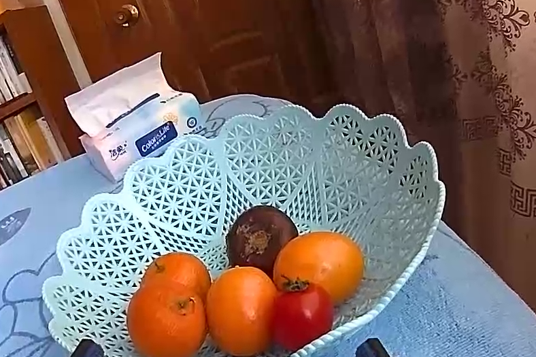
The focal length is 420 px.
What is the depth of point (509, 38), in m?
0.407
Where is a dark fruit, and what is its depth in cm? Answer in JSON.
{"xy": [262, 230], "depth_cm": 22.5}
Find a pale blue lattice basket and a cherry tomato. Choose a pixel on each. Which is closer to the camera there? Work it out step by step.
Pale blue lattice basket: pixel (345, 171), depth ≈ 25.4 cm
Cherry tomato: pixel (304, 307), depth ≈ 16.2 cm
Depths: 16.2 < 25.4
Closer: cherry tomato
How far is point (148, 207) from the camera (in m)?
0.288
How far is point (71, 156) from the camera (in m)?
1.156
